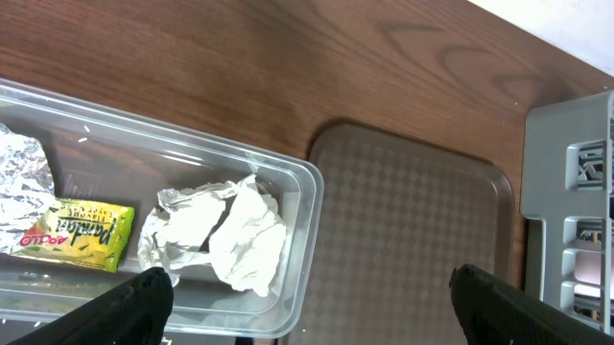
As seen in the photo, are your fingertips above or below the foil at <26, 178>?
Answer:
below
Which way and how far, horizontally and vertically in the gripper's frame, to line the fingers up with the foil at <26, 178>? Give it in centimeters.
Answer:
left by 22.8, down by 4.1
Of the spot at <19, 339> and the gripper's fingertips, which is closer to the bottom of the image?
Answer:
the spot at <19, 339>
